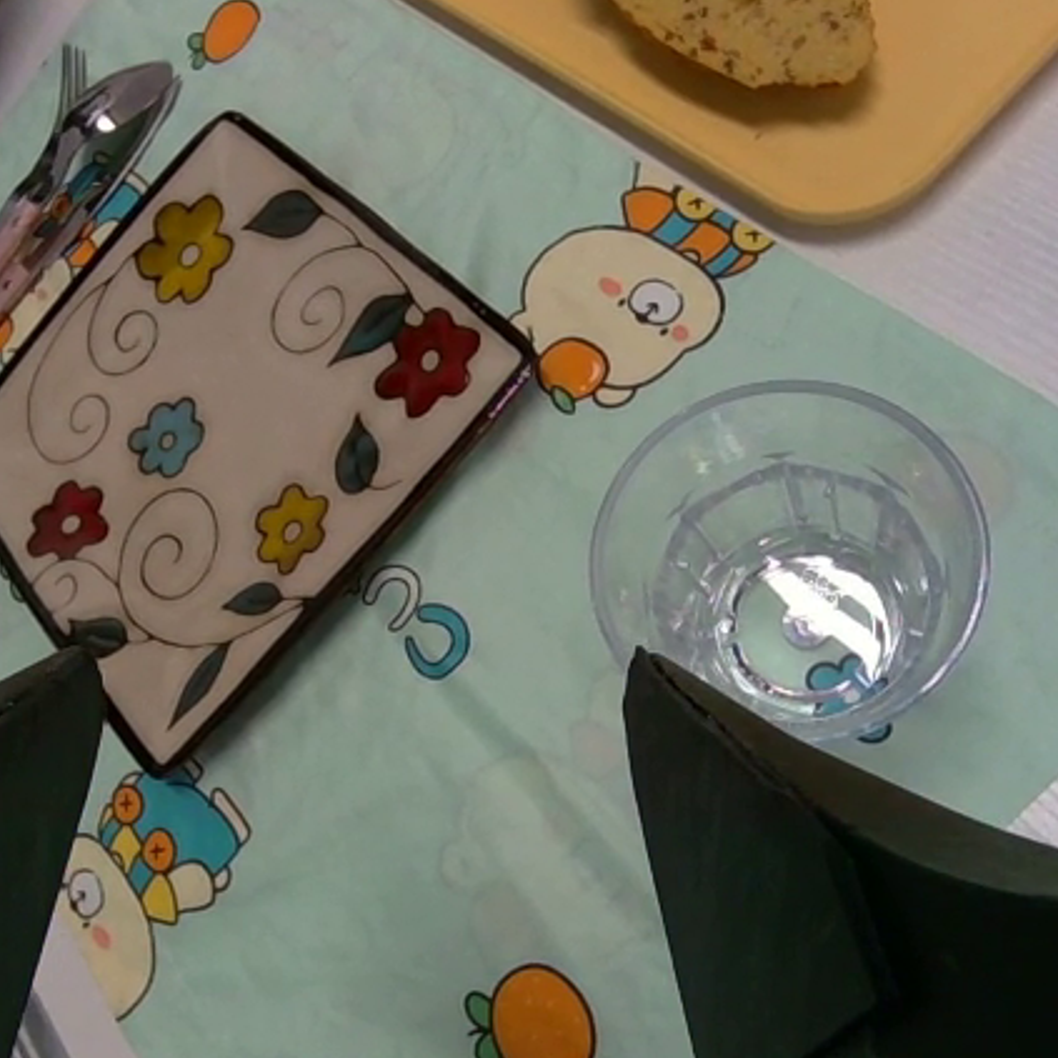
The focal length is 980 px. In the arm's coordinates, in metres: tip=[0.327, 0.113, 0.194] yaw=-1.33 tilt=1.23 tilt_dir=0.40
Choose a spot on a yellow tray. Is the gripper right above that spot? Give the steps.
Yellow tray: at (966, 21)
Spot straight below the gripper: (624, 779)
Error right in the picture ≈ 0.128 m
Error up in the picture ≈ 0.233 m
Picture right, in the arm's axes = (cos(yaw), sin(yaw)) = (cos(-1.33), sin(-1.33)) = (0.238, -0.971)
Picture up, in the arm's axes = (-sin(yaw), cos(yaw)) = (0.971, 0.238)
Move = error right × picture right + error up × picture up = 0.128 × (0.238, -0.971) + 0.233 × (0.971, 0.238) = (0.257, -0.069) m
Target = tip + move = (0.327, 0.113) + (0.257, -0.069) = (0.584, 0.044) m
Distance to move = √(0.257² + (-0.069)²) = 0.266 m
Lined up (within 0.02 m)? 0.266 ≥ 0.02, so no
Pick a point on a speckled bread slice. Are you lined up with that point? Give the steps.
Speckled bread slice: at (761, 16)
Spot straight below the gripper: (624, 779)
Error right in the picture ≈ 0.068 m
Error up in the picture ≈ 0.241 m
Picture right, in the arm's axes = (cos(yaw), sin(yaw)) = (cos(-1.33), sin(-1.33)) = (0.238, -0.971)
Picture up, in the arm's axes = (-sin(yaw), cos(yaw)) = (0.971, 0.238)
Move = error right × picture right + error up × picture up = 0.068 × (0.238, -0.971) + 0.241 × (0.971, 0.238) = (0.250, -0.009) m
Target = tip + move = (0.327, 0.113) + (0.250, -0.009) = (0.577, 0.104) m
Distance to move = √(0.250² + (-0.009)²) = 0.250 m
Lined up (within 0.02 m)? 0.250 ≥ 0.02, so no
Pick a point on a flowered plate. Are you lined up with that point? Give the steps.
Flowered plate: at (261, 376)
Spot straight below the gripper: (624, 779)
Error right in the picture ≈ -0.135 m
Error up in the picture ≈ 0.164 m
Picture right, in the arm's axes = (cos(yaw), sin(yaw)) = (cos(-1.33), sin(-1.33)) = (0.238, -0.971)
Picture up, in the arm's axes = (-sin(yaw), cos(yaw)) = (0.971, 0.238)
Move = error right × picture right + error up × picture up = -0.135 × (0.238, -0.971) + 0.164 × (0.971, 0.238) = (0.127, 0.170) m
Target = tip + move = (0.327, 0.113) + (0.127, 0.170) = (0.454, 0.283) m
Distance to move = √(0.127² + 0.170²) = 0.212 m
Lined up (within 0.02 m)? 0.212 ≥ 0.02, so no
